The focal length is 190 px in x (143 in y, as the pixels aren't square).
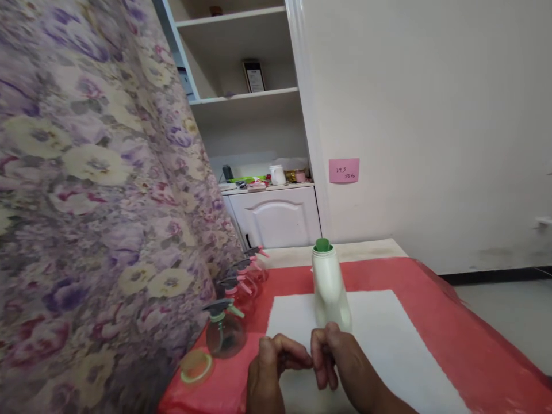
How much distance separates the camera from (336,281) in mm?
424

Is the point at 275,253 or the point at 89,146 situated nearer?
the point at 89,146

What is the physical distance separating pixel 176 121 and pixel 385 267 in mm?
1035

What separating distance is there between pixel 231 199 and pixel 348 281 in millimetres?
689

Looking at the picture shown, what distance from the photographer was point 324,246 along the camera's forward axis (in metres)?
0.469

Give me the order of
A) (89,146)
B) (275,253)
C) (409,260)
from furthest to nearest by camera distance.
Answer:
(275,253)
(409,260)
(89,146)

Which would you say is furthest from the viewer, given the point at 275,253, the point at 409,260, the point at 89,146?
the point at 275,253

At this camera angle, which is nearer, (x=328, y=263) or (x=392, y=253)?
(x=328, y=263)

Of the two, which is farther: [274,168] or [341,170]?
[274,168]

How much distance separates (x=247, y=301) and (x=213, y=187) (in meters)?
0.545

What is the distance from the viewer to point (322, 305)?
1.368 feet

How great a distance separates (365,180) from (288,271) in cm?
63.1

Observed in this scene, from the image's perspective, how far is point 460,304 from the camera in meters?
0.475

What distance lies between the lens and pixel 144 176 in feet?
1.512

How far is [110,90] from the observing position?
0.409 meters

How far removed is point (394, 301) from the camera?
20.31 inches

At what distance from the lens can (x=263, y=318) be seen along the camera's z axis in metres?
0.553

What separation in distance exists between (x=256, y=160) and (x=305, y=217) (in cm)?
61.8

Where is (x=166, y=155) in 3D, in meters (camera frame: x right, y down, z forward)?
(-0.337, -0.212, 0.630)

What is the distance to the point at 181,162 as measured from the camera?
27.64 inches

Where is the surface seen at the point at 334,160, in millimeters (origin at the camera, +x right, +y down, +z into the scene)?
(262, -274, 804)

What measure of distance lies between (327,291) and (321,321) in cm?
12.6

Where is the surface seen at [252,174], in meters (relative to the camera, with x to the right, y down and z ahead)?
(-0.142, -0.281, 1.223)
